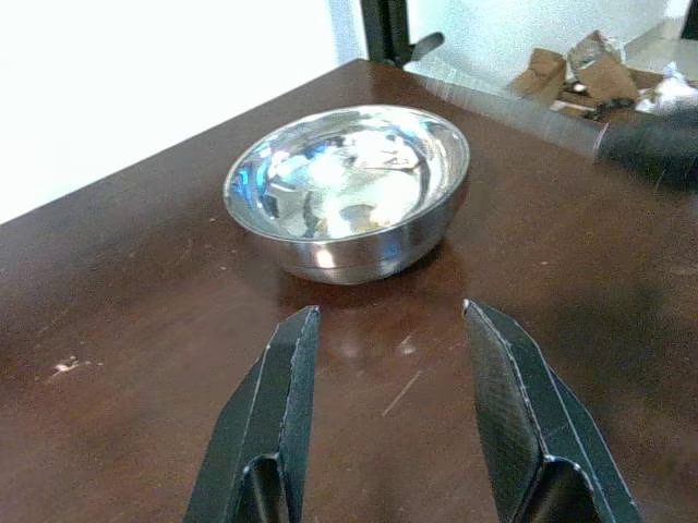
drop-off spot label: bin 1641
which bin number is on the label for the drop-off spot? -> bin 1641
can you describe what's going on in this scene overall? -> a shiny metal bowl sits on a dark brown tabletop, with two black gripper fingers reaching in from the bottom of the frame. there's a blurry dark and translucent shape at the right edge, and a pile of cardboard and plastic in the background at the top right. the top left is bright white.
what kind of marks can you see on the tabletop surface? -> it has light scratches and a few small pale scuffs on the dark brown finish.
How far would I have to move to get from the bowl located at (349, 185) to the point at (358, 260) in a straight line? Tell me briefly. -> approx 101 mm
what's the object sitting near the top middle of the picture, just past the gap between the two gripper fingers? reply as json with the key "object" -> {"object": "metal bowl"}
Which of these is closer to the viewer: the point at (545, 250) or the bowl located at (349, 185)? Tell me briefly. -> The point at (545, 250), by the look of it.
